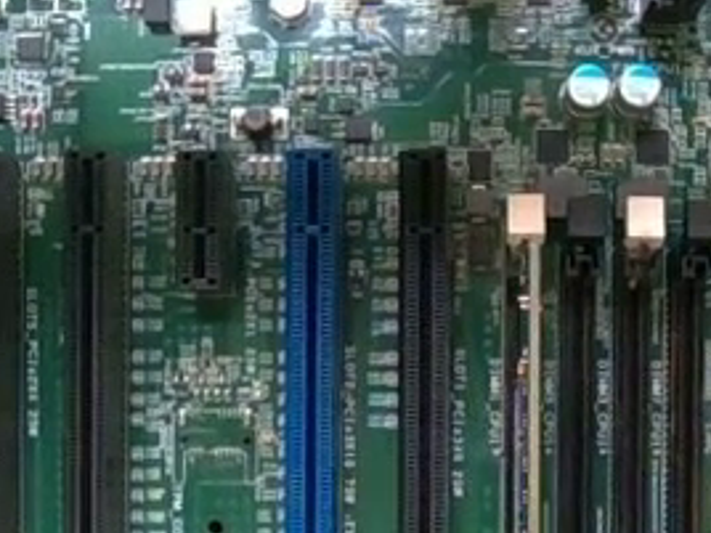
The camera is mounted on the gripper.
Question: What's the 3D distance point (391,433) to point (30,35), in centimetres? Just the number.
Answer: 10.2

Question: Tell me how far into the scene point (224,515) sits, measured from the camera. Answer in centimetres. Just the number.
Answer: 19.7

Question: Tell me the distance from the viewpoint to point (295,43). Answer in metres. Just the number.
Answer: 0.207

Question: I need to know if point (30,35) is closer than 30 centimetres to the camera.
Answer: yes

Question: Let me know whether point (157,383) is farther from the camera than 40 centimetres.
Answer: no

